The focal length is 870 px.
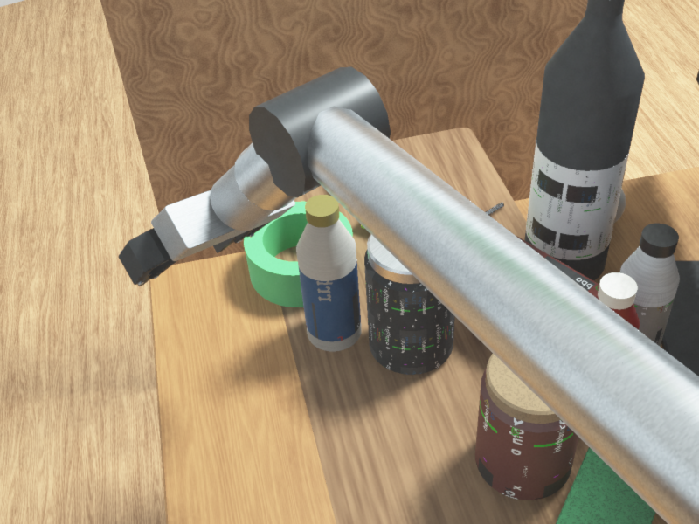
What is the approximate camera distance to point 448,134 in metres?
1.12

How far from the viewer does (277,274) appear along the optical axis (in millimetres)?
883

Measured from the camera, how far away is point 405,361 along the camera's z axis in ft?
2.69

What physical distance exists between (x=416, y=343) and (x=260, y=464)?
17.8cm

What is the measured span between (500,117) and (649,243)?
0.67 meters

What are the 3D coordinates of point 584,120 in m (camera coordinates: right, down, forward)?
(0.208, -0.126, 0.767)

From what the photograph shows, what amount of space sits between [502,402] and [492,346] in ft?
0.94

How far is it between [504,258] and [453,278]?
0.090 feet

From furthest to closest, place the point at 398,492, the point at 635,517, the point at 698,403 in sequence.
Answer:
the point at 398,492 > the point at 635,517 > the point at 698,403

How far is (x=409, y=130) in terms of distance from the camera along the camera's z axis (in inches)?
52.90

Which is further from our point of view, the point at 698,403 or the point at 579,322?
the point at 579,322

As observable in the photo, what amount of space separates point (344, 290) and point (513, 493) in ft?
0.77

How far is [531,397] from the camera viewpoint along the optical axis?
0.66m

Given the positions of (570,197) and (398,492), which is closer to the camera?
(398,492)

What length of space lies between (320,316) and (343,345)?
0.05 m

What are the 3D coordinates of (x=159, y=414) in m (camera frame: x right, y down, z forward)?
(-0.181, 0.145, 0.824)

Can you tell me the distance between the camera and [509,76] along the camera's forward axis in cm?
131.5

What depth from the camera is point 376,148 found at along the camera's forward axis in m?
0.49

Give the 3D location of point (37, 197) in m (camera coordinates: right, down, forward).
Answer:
(-0.746, -0.153, 2.069)

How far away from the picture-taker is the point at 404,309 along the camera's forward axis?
77.0 cm

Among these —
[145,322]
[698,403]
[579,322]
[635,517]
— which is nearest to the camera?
[698,403]

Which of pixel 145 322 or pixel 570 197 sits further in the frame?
pixel 145 322

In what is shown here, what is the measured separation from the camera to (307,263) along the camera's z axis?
0.79 meters
